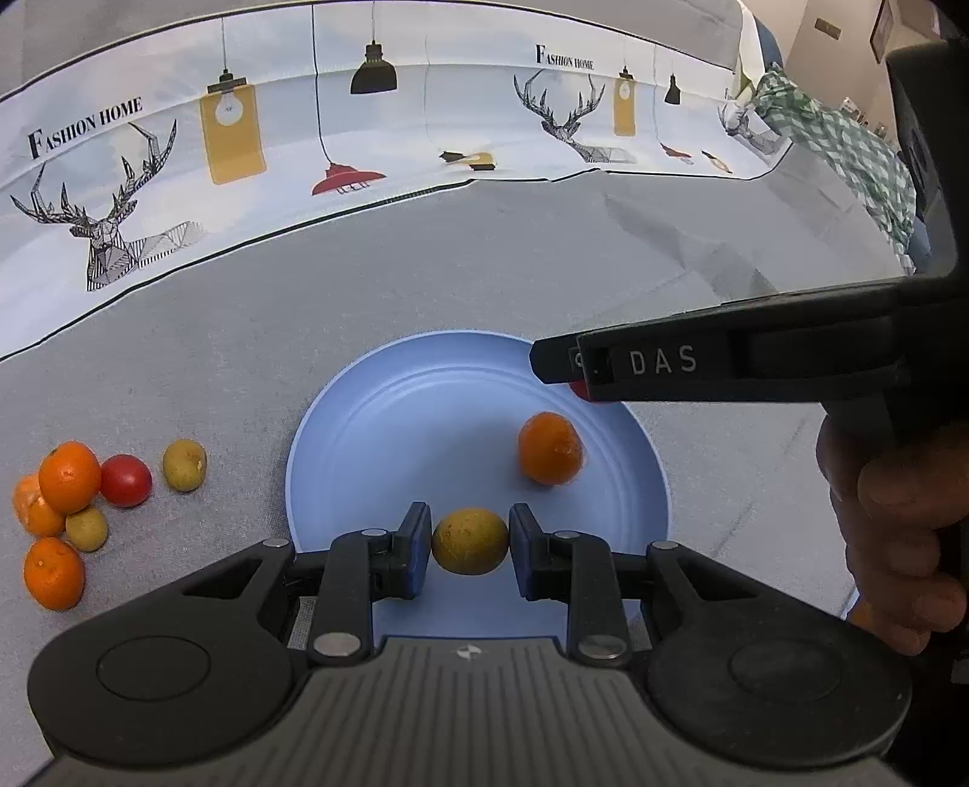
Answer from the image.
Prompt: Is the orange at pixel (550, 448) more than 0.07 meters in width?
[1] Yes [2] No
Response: 2

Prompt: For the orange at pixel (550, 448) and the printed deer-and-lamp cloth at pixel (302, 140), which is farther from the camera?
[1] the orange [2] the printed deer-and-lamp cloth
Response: 2

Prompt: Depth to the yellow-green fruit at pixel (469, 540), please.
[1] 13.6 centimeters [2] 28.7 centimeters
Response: 1

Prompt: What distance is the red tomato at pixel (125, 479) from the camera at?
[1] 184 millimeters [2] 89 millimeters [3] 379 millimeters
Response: 1

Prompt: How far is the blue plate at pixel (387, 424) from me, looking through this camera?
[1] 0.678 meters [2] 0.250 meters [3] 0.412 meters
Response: 2

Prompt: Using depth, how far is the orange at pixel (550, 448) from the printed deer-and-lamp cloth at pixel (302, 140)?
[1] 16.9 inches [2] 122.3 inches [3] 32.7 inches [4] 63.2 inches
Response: 1

